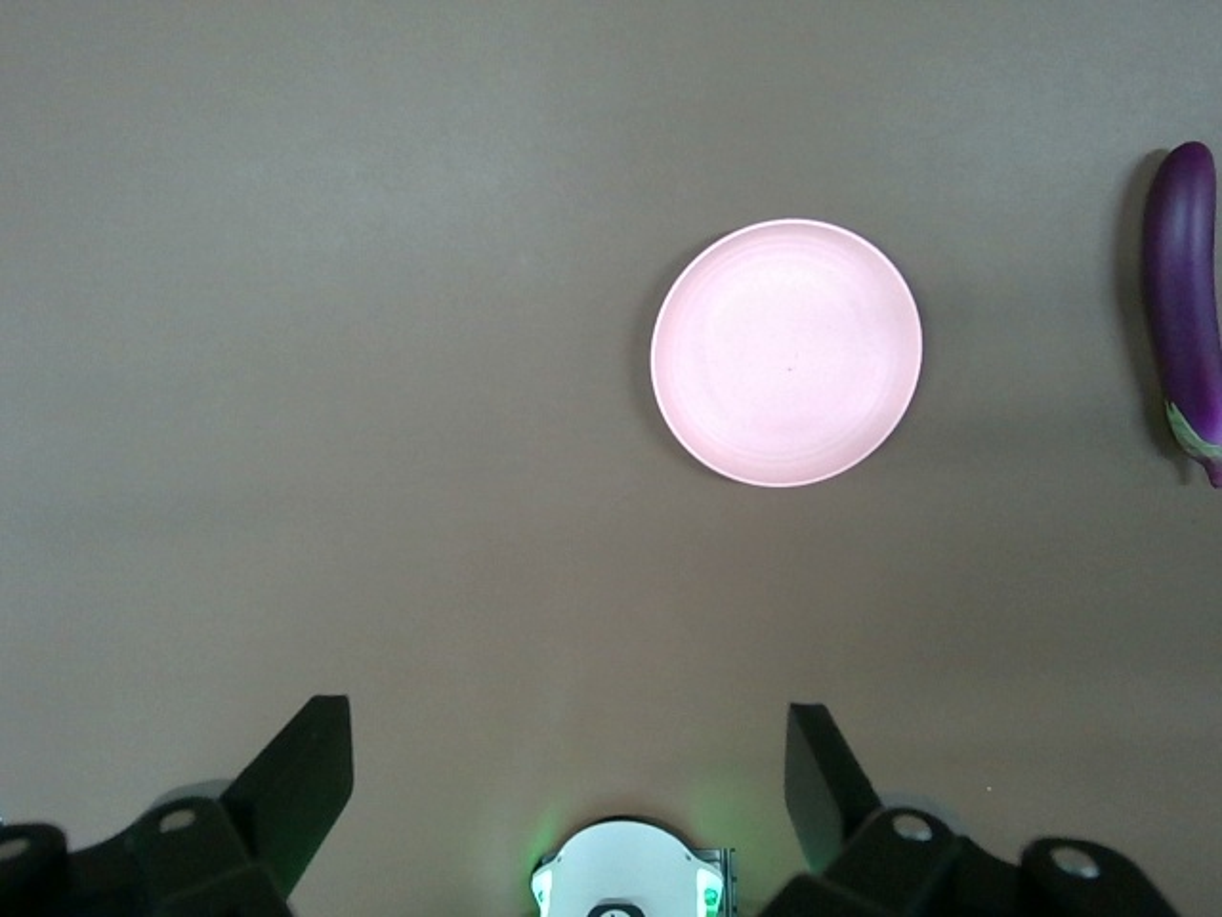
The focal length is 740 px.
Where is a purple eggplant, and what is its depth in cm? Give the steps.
Location: (1182, 308)
Endpoints: (1176, 150), (1186, 454)
Apparent span = sqrt((1186 - 1176)**2 + (454 - 150)**2) = 304 px
Actual span ~ 21.8 cm
Distance from the camera = focal length * actual span / apparent span = 740 * 21.8 / 304 = 53.1 cm
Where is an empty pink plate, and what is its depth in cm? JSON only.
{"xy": [787, 354], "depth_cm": 56.0}
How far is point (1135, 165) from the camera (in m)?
0.518
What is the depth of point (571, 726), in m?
0.675
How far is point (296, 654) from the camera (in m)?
0.672
